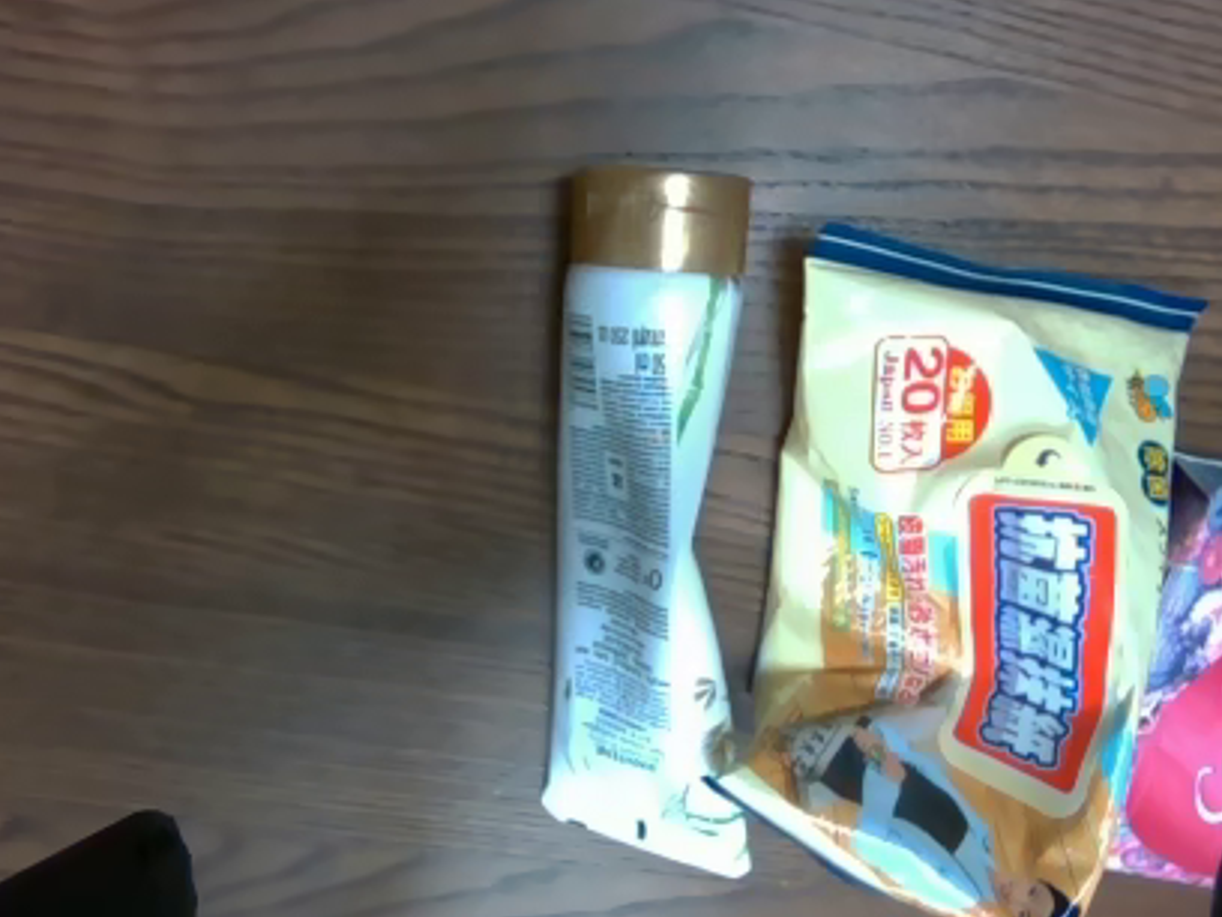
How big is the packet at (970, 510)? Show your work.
Actual size ≈ 18.6 cm
Opposite edges: (909, 901), (1008, 270)
Apparent size = sqrt((1008 - 909)^2 + (901 - 270)^2) = 639 px
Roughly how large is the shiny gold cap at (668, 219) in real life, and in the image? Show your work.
Actual size ≈ 4.7 cm
Opposite edges: (572, 213), (748, 225)
Apparent size = sqrt((748 - 572)^2 + (225 - 213)^2) = 176 px
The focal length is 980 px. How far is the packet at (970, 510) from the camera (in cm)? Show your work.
Depth = focal length * actual size / apparent size = 980 * 18.6 / 639 = 28.5 cm
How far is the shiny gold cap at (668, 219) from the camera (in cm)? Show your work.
Depth = focal length * actual size / apparent size = 980 * 4.7 / 176 = 26.2 cm
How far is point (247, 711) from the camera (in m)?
0.321
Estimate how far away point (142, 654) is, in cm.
31.1
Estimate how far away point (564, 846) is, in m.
0.347
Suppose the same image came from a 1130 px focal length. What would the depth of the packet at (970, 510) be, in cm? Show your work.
Depth = focal length * actual size / apparent size = 1130 * 18.6 / 639 = 32.9 cm
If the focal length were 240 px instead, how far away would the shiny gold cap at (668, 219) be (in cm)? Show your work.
Depth = focal length * actual size / apparent size = 240 * 4.7 / 176 = 6.4 cm
